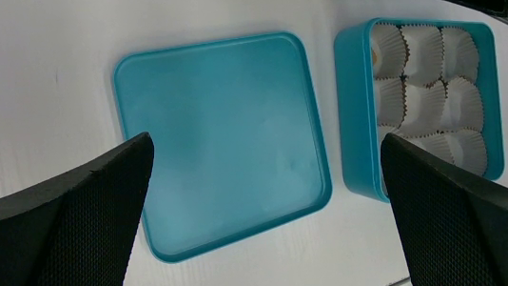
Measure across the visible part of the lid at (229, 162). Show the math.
True size ≈ 18.6 cm
Edge pixels: (204, 44), (245, 236)
Size in the image = √((245 - 204)² + (236 - 44)²) = 196 px
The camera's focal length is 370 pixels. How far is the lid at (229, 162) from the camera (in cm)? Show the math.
Depth = focal length · true size / size in the image = 370 · 18.6 / 196 = 35.1 cm
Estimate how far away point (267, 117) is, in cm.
37.4
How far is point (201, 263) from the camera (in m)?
0.340
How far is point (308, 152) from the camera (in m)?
0.389
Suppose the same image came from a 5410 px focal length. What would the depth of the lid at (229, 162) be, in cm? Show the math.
Depth = focal length · true size / size in the image = 5410 · 18.6 / 196 = 513.4 cm
